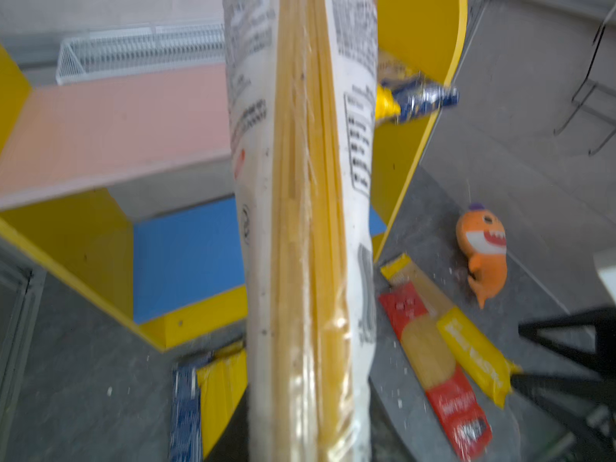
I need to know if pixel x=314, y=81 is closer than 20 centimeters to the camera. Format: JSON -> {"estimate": true}
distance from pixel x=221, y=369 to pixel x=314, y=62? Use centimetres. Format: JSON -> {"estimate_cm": 50}
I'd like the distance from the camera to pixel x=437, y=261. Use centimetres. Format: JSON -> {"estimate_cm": 67}
